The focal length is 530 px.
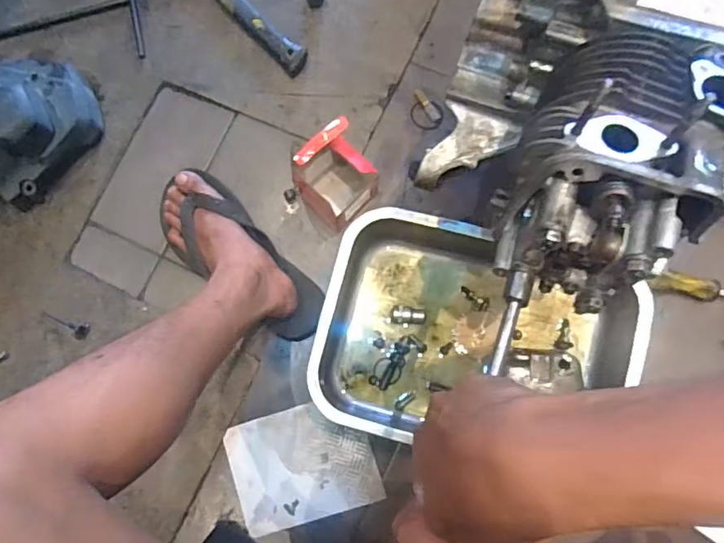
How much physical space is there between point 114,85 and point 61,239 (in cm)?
23.1

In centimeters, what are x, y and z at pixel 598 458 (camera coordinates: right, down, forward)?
(7.8, 6.3, 18.3)

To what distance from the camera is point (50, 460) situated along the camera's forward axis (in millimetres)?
299

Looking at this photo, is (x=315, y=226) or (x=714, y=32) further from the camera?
(x=315, y=226)

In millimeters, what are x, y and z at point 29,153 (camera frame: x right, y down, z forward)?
(-440, -155, 662)

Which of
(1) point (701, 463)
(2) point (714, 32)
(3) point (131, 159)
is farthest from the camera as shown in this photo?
(3) point (131, 159)

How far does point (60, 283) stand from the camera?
67.2cm

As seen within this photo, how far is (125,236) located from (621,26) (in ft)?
1.99

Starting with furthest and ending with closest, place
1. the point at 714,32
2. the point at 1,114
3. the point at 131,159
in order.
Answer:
1. the point at 131,159
2. the point at 1,114
3. the point at 714,32

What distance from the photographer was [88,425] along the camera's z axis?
1.080ft

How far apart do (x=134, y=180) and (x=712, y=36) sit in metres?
0.65

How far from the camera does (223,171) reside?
2.408ft

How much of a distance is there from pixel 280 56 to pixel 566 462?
708mm

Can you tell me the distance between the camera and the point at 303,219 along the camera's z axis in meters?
0.72

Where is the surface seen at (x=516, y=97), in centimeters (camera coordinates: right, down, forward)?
(12.4, -14.4, 46.8)

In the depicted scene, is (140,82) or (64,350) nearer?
(64,350)

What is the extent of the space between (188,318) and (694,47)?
1.428 ft

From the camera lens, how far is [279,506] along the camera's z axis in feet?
2.10

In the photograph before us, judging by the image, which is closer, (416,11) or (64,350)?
(64,350)

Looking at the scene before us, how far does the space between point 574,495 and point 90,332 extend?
645 millimetres

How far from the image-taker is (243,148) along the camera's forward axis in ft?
2.44

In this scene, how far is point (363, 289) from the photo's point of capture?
27.19 inches

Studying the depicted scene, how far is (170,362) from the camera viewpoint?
16.43 inches
